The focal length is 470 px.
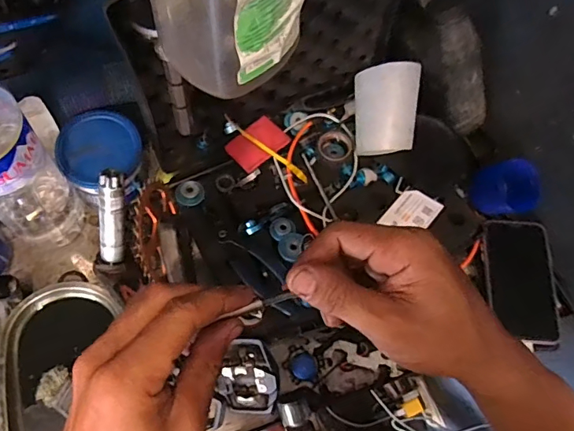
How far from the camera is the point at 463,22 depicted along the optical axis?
54.9 cm

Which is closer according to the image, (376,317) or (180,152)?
(376,317)

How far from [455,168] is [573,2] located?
0.680 ft

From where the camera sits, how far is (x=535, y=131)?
61.6cm

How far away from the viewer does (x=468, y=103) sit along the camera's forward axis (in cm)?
62.9

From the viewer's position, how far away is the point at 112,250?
0.549 m

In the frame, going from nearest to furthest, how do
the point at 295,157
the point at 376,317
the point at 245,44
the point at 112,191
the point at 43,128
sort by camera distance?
1. the point at 245,44
2. the point at 376,317
3. the point at 112,191
4. the point at 43,128
5. the point at 295,157

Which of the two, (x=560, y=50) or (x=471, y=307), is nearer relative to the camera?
(x=471, y=307)

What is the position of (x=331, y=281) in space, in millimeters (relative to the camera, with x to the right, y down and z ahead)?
(24, 38, 272)

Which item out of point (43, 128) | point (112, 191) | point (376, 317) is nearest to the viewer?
point (376, 317)

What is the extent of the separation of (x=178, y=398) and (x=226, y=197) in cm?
39.0

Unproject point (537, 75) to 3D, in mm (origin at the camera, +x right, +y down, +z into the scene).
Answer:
(284, -161, 593)

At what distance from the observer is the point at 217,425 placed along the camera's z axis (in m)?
0.512

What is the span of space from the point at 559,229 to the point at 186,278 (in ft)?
1.516

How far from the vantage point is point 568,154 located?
58.9 cm

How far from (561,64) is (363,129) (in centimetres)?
21.7

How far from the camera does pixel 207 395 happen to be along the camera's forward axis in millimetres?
248

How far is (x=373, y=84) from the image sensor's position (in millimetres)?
604

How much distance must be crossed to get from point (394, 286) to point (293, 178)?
0.365m

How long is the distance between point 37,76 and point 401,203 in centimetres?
45.9

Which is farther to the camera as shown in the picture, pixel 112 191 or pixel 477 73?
pixel 477 73

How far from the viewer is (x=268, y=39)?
0.198 metres

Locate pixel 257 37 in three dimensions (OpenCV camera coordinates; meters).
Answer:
(-0.013, -0.071, 0.192)
